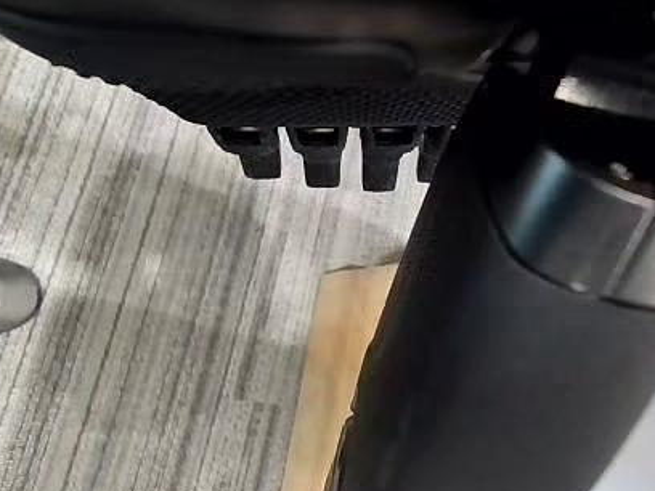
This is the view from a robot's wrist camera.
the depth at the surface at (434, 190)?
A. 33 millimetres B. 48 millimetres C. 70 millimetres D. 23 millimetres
C. 70 millimetres

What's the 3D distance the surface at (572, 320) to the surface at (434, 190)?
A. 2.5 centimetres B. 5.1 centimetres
A. 2.5 centimetres

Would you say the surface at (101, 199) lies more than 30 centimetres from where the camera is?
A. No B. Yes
B. Yes

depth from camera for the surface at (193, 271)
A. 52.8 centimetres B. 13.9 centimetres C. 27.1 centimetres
A. 52.8 centimetres

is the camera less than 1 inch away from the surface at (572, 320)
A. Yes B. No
B. No

